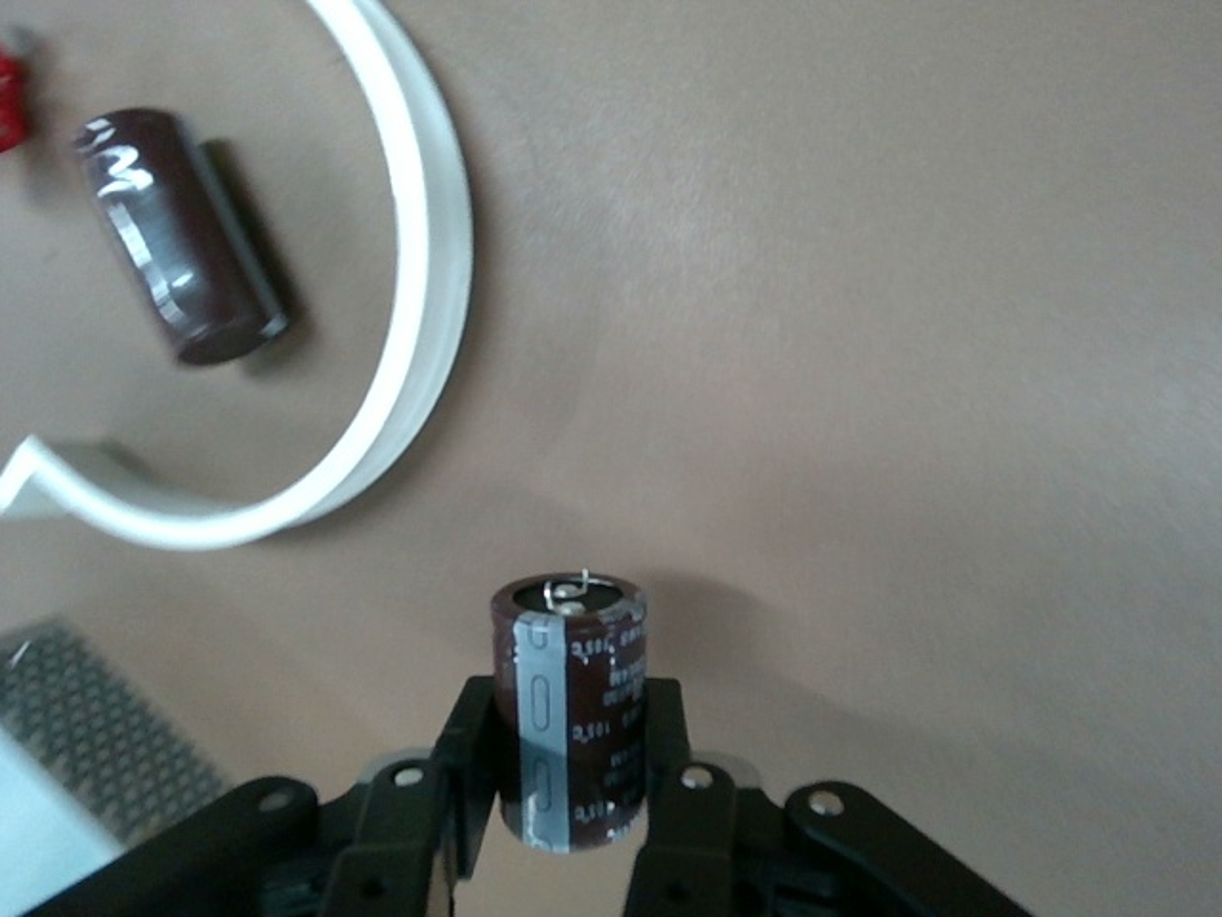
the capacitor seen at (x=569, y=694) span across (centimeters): 2.8
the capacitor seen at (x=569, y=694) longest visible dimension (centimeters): 5.3
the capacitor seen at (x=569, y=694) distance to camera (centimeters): 13.5
